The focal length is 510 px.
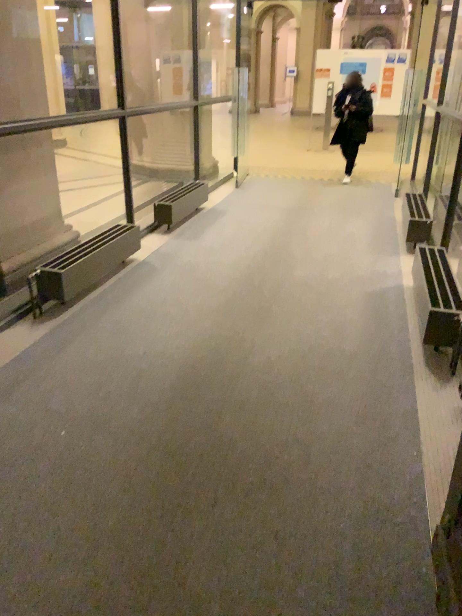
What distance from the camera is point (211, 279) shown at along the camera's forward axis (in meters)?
3.97

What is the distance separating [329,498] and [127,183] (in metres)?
3.34

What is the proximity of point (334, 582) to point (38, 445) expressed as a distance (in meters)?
1.30

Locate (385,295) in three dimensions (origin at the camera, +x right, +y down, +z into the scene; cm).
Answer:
(113, -4, 373)

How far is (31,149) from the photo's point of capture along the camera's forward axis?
150 inches

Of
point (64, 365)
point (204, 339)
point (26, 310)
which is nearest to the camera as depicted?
point (64, 365)

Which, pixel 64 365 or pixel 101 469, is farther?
pixel 64 365

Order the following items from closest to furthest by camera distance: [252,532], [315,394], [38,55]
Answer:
[252,532] < [315,394] < [38,55]

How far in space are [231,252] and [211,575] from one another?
10.6 ft

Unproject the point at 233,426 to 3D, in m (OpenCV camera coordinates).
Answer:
(0.02, 0.56, 2.31)

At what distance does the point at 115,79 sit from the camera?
4262mm

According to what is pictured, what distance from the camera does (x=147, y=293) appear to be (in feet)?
12.1

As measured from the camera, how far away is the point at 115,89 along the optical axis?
430 cm

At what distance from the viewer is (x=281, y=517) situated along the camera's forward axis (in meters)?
1.83

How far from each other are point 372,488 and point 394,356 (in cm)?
111

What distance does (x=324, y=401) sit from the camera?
2.49 metres

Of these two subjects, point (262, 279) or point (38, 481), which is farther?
point (262, 279)

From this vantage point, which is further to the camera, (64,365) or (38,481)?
(64,365)

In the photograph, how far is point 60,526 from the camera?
1772 millimetres

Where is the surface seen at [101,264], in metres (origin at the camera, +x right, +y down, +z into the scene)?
(-0.96, -0.27, 3.82)

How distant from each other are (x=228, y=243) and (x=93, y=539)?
3408 millimetres

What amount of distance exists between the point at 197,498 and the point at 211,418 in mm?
492

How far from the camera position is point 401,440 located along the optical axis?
2.23 meters
